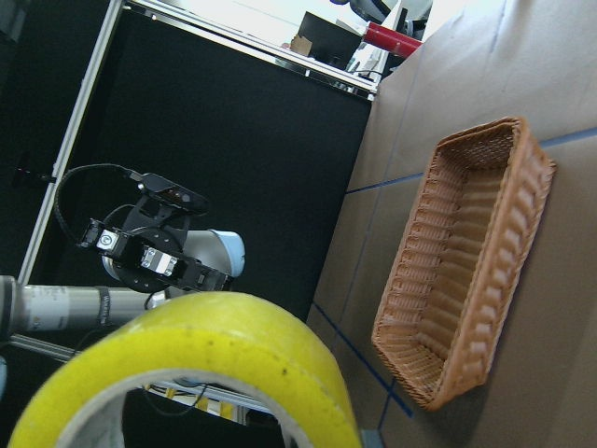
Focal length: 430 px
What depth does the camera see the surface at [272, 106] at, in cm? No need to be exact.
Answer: About 151 centimeters from the camera.
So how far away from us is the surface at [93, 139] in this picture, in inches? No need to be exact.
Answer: Maybe 57 inches.
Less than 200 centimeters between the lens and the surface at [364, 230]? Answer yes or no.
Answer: yes
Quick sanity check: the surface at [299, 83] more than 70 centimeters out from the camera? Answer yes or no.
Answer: yes
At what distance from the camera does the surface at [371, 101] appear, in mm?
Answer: Estimated at 1548 millimeters.
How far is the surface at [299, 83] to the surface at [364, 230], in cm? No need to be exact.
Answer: Looks like 64 centimeters.
